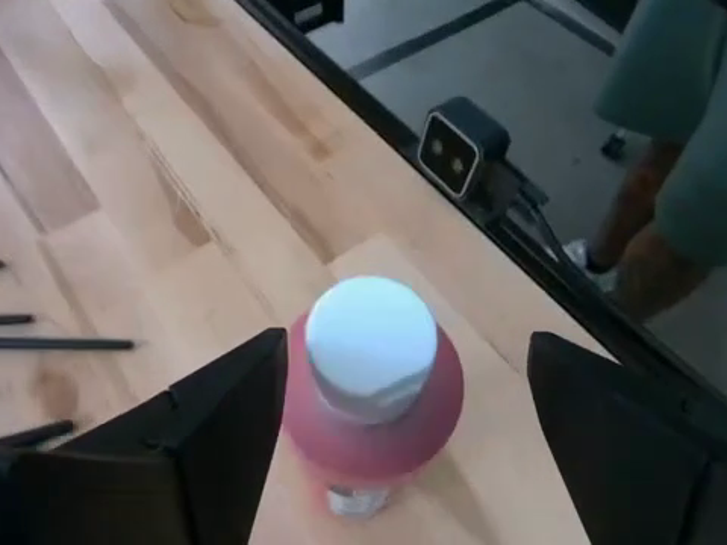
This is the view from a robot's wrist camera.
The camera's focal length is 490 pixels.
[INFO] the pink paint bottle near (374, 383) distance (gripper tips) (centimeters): 1.7
